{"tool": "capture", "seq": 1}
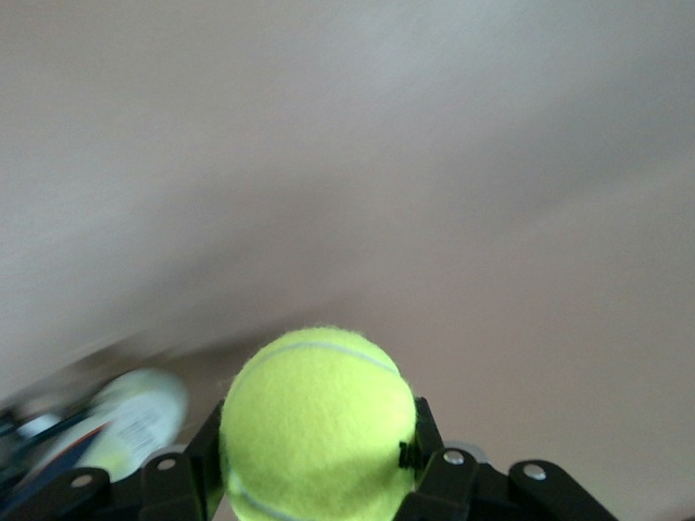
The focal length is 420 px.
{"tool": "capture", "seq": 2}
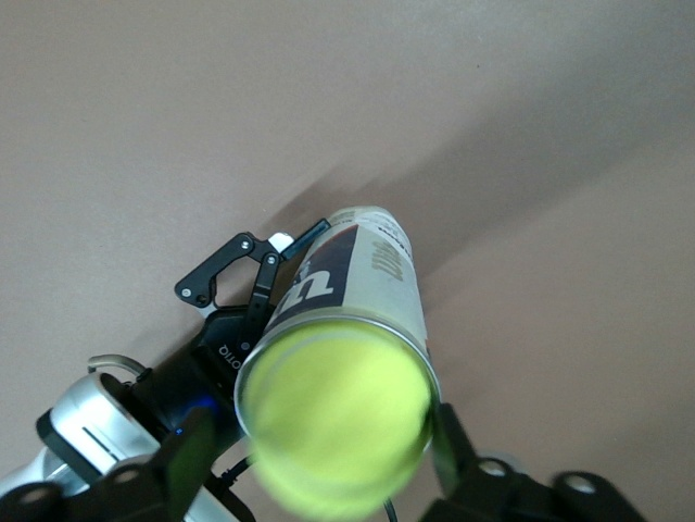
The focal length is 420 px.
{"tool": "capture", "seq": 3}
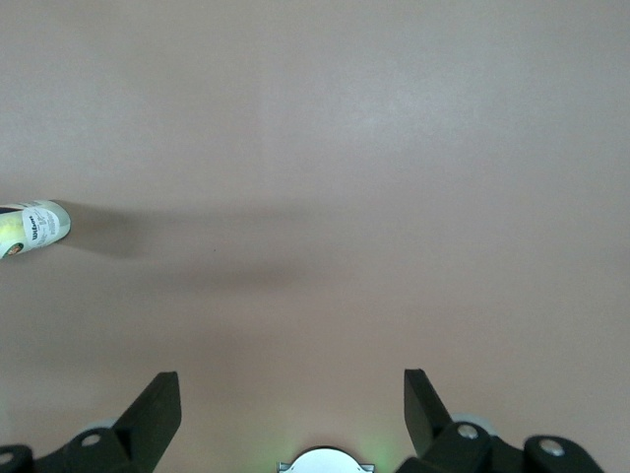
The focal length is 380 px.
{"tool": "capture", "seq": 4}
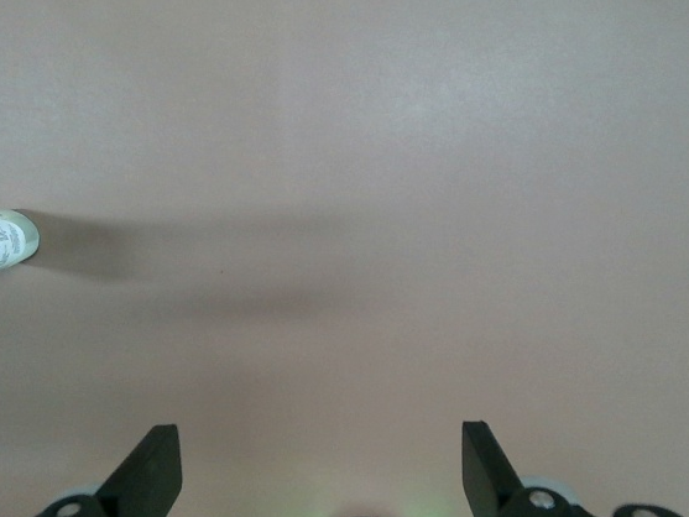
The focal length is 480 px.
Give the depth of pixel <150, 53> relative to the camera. I'd say 582 millimetres.
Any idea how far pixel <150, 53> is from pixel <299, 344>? They're about 414 millimetres apart.
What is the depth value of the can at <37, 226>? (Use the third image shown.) 561 millimetres, roughly.
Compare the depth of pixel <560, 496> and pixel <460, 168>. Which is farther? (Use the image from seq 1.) The more distant is pixel <460, 168>.
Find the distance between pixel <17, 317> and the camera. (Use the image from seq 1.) The depth is 369 millimetres.
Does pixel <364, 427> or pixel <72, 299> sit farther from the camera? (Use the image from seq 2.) I'd go with pixel <72, 299>.
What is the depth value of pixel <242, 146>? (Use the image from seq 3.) I'd estimate 601 millimetres.
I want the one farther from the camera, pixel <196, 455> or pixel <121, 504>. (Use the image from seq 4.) Pixel <196, 455>, I'd say.
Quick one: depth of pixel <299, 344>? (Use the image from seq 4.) About 659 millimetres from the camera.
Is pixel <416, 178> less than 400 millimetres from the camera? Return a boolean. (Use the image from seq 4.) False
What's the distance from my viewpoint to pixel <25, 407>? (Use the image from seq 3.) About 724 millimetres.
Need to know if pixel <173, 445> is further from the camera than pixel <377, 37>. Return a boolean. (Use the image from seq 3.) True
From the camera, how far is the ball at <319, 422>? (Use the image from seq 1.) Approximately 121 millimetres.
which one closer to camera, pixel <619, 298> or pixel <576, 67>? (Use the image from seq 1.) Pixel <576, 67> is nearer the lens.
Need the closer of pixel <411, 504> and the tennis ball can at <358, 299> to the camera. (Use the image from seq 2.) It looks like the tennis ball can at <358, 299> is nearer.
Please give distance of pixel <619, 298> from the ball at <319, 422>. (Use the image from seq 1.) approx 396 millimetres
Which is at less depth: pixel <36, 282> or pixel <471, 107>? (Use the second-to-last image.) Pixel <471, 107> is the nearer one.
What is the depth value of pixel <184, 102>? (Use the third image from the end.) Somewhere near 322 millimetres.
